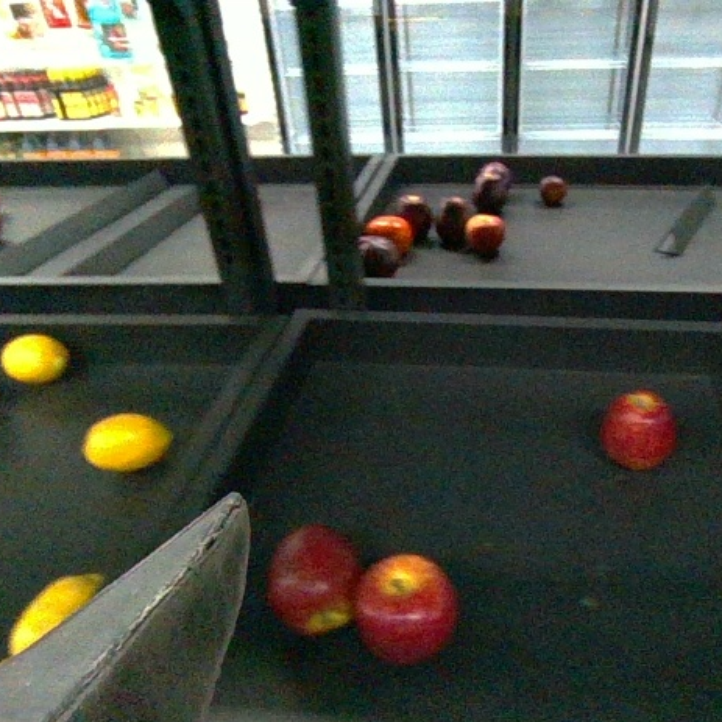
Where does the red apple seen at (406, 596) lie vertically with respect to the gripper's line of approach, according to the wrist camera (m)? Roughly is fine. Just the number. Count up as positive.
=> -0.32
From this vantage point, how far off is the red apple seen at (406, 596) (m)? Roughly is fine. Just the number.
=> 0.49
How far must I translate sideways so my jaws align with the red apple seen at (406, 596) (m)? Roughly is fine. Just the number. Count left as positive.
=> 0.05
